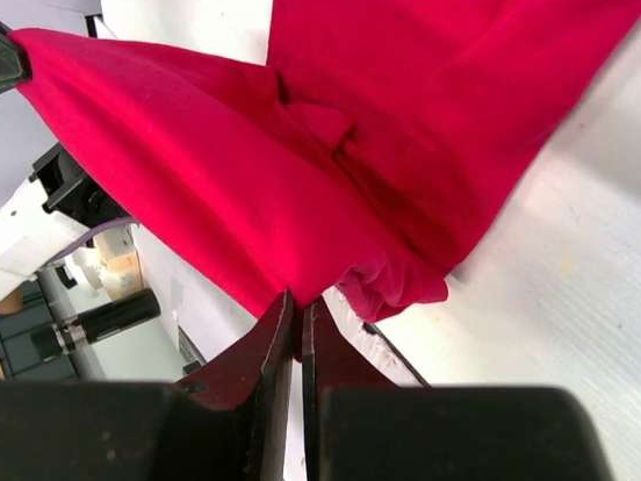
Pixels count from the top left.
The camera is separated from the spot at (432, 101) by 22.5 cm.
The camera is separated from the spot at (86, 182) by 41.6 cm.
The spot at (538, 8) and the spot at (395, 8) sit about 7.9 cm from each other.
The z-distance from the camera to the spot at (538, 8) is 16.8 cm.
Measured point to point, the spot at (555, 124) and the spot at (63, 245) are 44.7 cm apart.
Looking through the camera, the spot at (555, 124) is about 18.1 cm away.
The spot at (294, 103) lies at roughly 30.0 cm from the camera.
